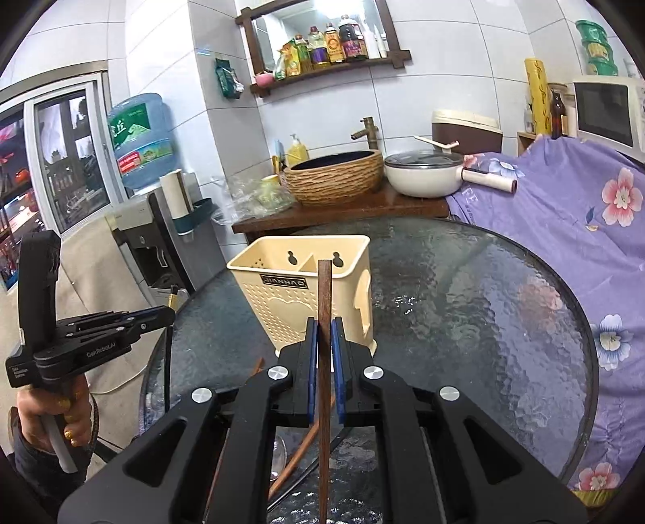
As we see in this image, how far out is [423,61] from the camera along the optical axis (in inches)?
30.74

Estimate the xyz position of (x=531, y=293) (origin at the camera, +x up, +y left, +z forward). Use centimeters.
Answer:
(-5.6, -35.2, 30.4)

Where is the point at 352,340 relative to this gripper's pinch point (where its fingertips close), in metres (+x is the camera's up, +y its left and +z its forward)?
(-0.046, -0.030, 0.116)

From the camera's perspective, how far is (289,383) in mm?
73

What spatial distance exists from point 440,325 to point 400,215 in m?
0.432

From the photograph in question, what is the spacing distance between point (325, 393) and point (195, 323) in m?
0.420

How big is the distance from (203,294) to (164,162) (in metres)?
0.652

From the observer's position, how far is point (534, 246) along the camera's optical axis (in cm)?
45.9

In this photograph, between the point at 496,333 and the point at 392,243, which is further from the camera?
the point at 392,243

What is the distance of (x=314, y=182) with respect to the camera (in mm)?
804

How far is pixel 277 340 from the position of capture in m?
0.314

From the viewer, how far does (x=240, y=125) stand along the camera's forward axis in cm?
97.4

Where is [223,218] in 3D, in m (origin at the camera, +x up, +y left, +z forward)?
(0.170, 0.405, 0.948)

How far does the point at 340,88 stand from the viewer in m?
0.961

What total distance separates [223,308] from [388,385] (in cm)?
46.3

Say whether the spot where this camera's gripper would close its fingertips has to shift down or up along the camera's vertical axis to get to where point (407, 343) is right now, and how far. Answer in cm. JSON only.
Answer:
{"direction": "down", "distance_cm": 7.5}

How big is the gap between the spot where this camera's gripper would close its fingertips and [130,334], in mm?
154

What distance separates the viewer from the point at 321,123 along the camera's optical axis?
3.539 feet

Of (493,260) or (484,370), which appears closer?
(484,370)

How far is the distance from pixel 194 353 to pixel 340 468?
305 mm

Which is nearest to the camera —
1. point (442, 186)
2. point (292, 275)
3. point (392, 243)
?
point (292, 275)

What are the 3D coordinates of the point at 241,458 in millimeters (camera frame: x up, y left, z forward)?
(-45, 18, 41)

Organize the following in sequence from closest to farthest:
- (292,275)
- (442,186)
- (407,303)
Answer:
(292,275) < (407,303) < (442,186)

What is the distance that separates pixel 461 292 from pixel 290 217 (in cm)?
63.7

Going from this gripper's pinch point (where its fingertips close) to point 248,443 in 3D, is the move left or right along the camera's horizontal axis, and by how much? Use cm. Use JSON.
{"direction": "left", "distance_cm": 1.9}

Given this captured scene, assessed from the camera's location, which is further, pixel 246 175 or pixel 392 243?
pixel 246 175

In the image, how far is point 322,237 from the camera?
10.88 inches
